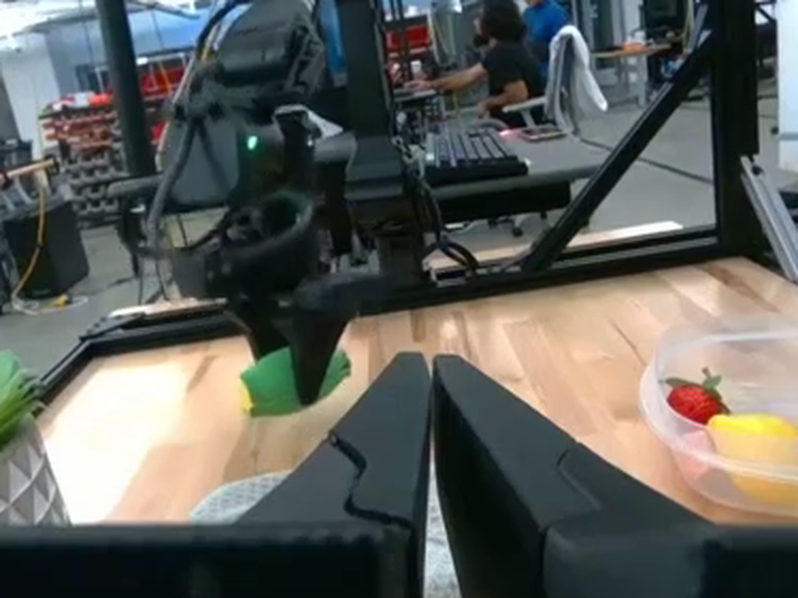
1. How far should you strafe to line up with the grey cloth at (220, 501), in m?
0.097 metres left.
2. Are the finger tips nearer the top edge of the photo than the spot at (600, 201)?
No.
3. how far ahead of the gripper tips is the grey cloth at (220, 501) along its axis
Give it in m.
About 0.236 metres.
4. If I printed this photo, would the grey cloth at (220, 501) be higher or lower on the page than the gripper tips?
Lower.
